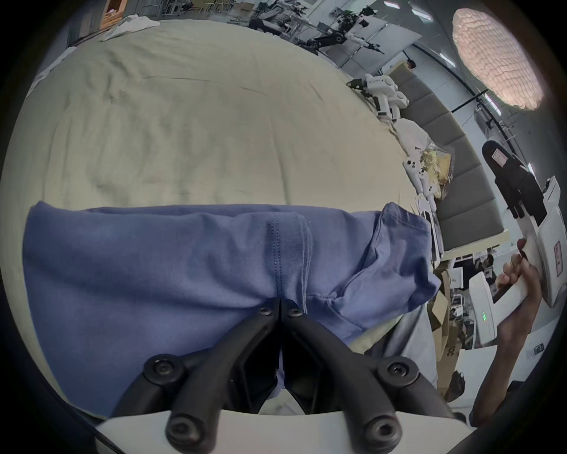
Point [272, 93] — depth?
Close to 20.9 centimeters.
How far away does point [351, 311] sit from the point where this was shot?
It's about 13.4 centimeters away.
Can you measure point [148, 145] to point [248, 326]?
approx 15.9 centimeters
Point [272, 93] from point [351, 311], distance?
31.0 centimeters
